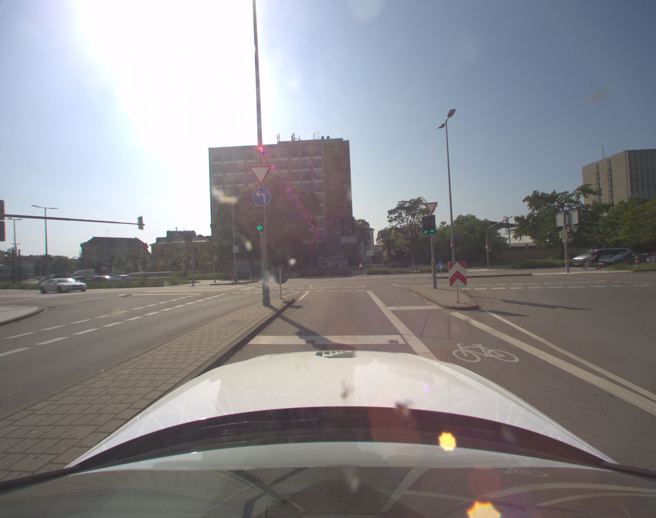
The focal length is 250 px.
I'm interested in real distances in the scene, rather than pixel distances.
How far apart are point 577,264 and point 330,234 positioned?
2152 inches

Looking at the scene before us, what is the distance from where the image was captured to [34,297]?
1965 cm

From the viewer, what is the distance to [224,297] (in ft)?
39.6

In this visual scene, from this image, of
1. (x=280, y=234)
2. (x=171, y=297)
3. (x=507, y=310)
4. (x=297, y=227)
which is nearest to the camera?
(x=507, y=310)

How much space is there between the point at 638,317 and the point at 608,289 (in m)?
4.77

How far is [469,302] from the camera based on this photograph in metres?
7.54

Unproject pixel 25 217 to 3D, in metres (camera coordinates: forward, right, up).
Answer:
(14.78, -18.52, 2.39)

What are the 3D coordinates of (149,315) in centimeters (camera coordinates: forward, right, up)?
(815, -606, -189)

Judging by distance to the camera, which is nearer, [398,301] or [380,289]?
[398,301]

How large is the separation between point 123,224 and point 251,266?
41973mm

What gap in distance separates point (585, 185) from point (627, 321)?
151 feet

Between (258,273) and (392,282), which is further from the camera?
(258,273)

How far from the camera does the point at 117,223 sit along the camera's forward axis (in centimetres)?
1957

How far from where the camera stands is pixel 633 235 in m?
37.5

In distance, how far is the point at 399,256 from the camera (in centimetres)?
6487

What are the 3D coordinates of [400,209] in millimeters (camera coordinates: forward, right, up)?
(59451, 16390, 11580)

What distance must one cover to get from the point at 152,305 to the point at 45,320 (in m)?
3.05

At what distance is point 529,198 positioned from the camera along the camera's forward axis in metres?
40.1

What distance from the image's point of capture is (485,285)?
11.9 metres

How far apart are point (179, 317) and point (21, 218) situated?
16.1 m

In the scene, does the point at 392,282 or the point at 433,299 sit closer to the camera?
the point at 433,299

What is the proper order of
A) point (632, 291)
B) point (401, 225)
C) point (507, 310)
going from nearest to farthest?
point (507, 310), point (632, 291), point (401, 225)

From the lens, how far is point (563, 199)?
3953 centimetres
